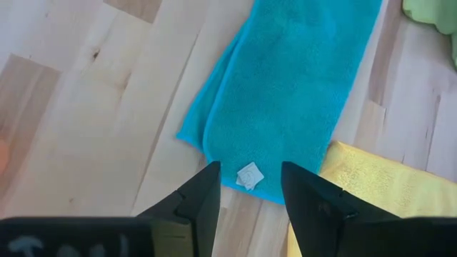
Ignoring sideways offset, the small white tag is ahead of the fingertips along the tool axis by 10.7 cm.
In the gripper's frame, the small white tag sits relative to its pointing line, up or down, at 7.0 cm down.
